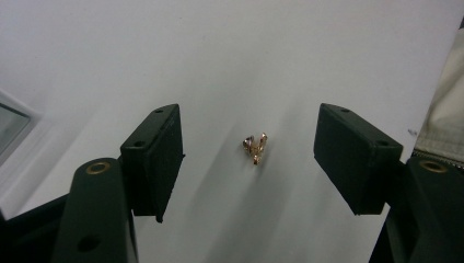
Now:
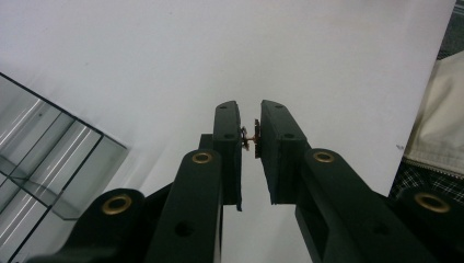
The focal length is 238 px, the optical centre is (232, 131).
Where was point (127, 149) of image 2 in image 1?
[33, 119]
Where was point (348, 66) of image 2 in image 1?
[350, 22]
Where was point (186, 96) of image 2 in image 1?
[128, 49]
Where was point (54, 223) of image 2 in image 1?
out of view
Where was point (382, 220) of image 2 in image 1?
on the gripper
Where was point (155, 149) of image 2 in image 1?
[76, 120]
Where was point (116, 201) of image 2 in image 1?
on the gripper
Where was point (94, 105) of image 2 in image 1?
out of view
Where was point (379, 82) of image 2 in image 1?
[389, 46]
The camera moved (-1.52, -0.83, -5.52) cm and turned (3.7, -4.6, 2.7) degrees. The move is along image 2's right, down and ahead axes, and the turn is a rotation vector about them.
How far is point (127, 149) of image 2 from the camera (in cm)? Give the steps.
In image 1: (33, 119)
Lens distortion: small
Without the rotation = (33, 119) rotated by (-3.7, 4.6, -2.7) degrees = (63, 143)
Parallax in x = 63 - 127 = -64 px
Pixels from centre = 63 - 232 = -169 px
Depth = (focal length * move right - pixels from centre * move ahead) / parallax = (238 * (-1.52) - (-169) * (-5.52)) / (-64) = (-361.76 - 932.88) / (-64) = -1294.64 / (-64) = 20.2 cm
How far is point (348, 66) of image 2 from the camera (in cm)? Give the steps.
In image 1: (350, 22)
Lens distortion: small
Without the rotation = (350, 22) rotated by (-3.7, 4.6, -2.7) degrees = (366, 30)
Parallax in y = 30 - 66 = -36 px
Pixels from centre = 30 - 131 = -101 px
Depth = (focal length * move down - pixels from centre * move ahead) / parallax = (238 * (-0.83) - (-101) * (-5.52)) / (-36) = (-197.54 - 557.52) / (-36) = -755.06 / (-36) = 21.0 cm
